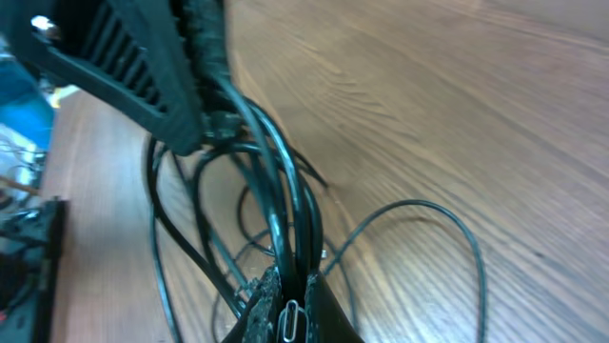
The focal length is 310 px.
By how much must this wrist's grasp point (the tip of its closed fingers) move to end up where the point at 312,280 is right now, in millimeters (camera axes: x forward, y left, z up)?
(-14, -3, 6)

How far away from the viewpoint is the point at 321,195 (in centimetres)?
35.6

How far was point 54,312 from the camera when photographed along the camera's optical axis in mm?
373

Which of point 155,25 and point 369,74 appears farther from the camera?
point 369,74

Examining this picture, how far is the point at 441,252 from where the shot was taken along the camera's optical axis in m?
0.28

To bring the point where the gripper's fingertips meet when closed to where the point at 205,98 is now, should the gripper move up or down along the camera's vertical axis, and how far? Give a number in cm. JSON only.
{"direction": "up", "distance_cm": 6.1}

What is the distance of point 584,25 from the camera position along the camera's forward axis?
1.251 ft

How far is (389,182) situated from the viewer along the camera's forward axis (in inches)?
13.39

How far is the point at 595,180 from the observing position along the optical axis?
27.8 centimetres

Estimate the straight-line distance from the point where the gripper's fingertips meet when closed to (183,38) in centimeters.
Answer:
9.0

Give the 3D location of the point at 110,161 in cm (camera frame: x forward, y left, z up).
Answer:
(52.9, 33.0, 1.5)

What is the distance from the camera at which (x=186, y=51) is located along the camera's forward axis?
0.351 feet

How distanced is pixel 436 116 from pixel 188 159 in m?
0.35

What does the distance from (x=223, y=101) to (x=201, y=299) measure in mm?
277

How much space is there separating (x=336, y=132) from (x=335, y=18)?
0.30 meters

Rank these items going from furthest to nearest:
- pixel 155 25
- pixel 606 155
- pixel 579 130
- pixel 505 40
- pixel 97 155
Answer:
pixel 97 155 → pixel 505 40 → pixel 579 130 → pixel 606 155 → pixel 155 25

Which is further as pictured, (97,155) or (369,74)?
(97,155)

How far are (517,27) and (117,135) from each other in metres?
0.68

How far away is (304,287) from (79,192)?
55.5cm

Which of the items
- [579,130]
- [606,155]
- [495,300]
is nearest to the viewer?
[495,300]

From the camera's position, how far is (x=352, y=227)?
12.68 inches

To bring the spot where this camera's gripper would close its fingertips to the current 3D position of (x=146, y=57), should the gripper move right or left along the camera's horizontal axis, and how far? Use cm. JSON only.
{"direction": "left", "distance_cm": 4.9}

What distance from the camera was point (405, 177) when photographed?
0.34 meters

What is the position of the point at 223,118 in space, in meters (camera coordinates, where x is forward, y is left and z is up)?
(0.116, 0.029, 0.019)

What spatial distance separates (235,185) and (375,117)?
0.20m

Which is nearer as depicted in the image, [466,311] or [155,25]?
[155,25]

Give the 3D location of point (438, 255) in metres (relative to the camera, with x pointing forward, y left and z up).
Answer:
(0.280, -0.124, -0.078)
